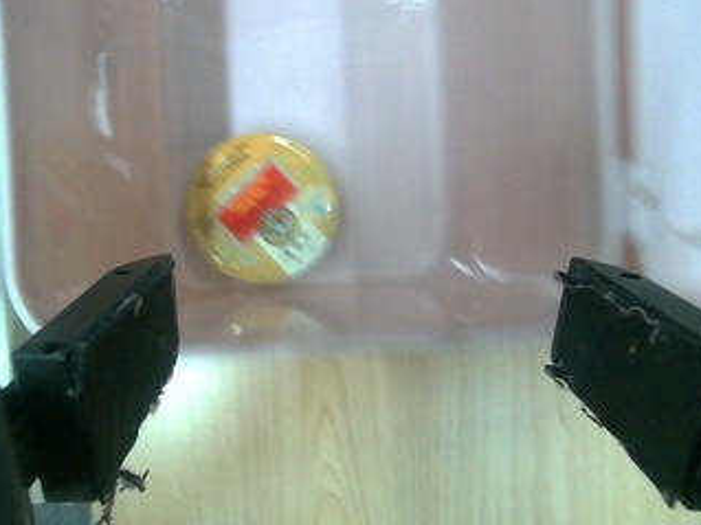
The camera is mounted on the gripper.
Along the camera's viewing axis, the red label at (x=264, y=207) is 233 millimeters out.
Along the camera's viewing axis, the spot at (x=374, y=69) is 247 millimeters out.
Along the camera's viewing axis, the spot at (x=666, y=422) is 74 millimeters out.
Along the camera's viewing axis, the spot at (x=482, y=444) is 263 millimeters out.
